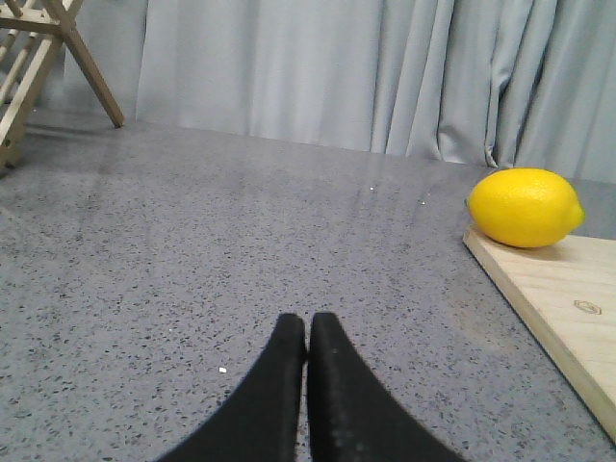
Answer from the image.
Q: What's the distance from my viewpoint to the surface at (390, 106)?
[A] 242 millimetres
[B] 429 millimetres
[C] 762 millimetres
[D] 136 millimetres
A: C
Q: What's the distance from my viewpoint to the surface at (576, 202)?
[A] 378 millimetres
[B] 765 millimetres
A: A
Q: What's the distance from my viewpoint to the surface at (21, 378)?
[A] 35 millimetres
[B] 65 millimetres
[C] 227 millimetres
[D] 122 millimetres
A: C
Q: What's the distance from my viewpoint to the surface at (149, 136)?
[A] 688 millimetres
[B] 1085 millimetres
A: A
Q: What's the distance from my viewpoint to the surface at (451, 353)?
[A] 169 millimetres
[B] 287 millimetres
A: B
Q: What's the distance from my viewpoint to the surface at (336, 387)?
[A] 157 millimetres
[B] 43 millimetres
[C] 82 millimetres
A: C
